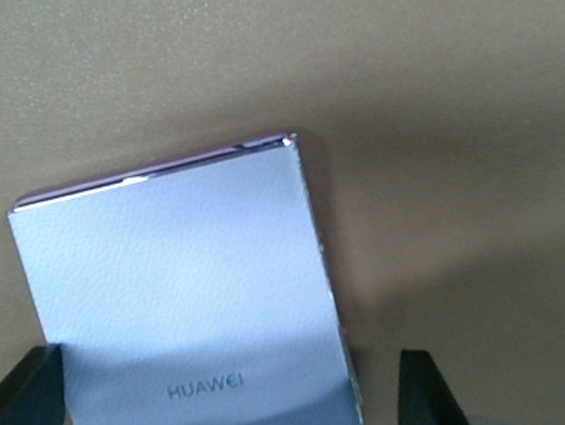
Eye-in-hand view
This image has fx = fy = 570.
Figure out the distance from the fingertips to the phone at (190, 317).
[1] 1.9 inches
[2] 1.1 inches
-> 2
